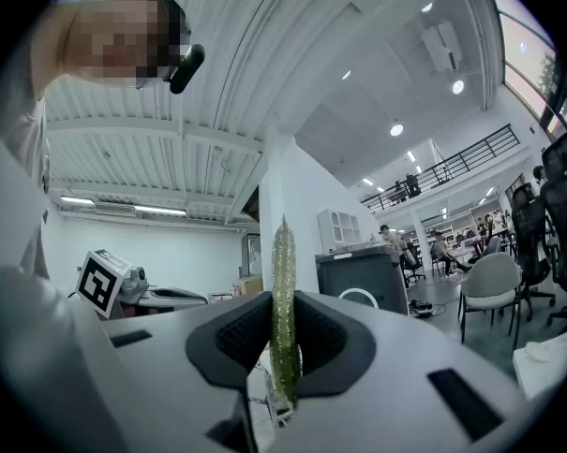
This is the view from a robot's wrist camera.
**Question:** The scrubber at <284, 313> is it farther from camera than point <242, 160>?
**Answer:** Nope

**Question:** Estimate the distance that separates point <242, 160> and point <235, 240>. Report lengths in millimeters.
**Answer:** They're about 2617 mm apart.

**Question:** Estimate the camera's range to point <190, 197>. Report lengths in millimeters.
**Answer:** Looks like 2623 mm.

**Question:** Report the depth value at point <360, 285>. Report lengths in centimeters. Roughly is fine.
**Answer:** 82 cm.

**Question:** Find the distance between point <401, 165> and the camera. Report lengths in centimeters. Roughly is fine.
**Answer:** 438 cm or so.

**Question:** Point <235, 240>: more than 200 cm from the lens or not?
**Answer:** Yep

